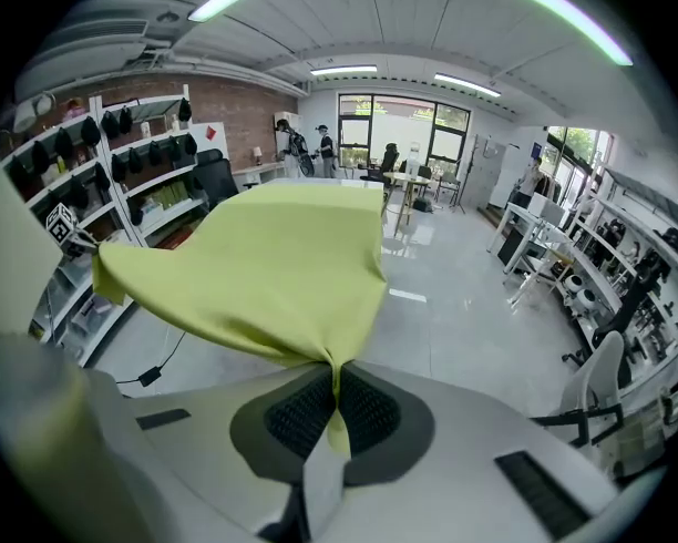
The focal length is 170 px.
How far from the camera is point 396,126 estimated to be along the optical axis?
16.655 ft

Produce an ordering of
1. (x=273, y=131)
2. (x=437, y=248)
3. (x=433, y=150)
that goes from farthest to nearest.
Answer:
1. (x=433, y=150)
2. (x=273, y=131)
3. (x=437, y=248)

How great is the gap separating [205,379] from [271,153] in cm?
602.5

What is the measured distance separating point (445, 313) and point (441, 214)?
3.545 metres

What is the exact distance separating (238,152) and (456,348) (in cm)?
571.2

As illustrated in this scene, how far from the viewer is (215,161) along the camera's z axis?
207.2 centimetres

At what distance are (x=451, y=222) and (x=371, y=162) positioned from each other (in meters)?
4.178

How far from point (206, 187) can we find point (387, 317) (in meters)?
3.082

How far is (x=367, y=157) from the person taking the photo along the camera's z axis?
6.125 meters

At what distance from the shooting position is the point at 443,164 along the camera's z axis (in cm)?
546.8

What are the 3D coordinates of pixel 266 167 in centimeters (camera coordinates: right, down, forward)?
(-178.5, -260.5, 368.3)

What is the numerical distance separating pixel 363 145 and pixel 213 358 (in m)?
7.704

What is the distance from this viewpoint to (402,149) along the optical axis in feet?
18.122

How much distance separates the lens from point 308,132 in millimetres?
5482

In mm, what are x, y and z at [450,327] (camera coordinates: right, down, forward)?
(1196, 590, 1594)

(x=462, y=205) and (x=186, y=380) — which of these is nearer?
(x=186, y=380)

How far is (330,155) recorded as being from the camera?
16.722ft

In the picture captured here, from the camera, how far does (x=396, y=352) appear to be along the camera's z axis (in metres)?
1.411

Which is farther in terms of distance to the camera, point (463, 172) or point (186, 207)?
point (463, 172)

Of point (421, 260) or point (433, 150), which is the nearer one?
point (421, 260)

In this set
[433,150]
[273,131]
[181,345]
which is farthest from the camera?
[433,150]

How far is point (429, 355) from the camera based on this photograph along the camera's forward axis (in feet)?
4.529

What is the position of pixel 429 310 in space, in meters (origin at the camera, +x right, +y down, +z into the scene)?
(1.018, 0.436, 1.768)
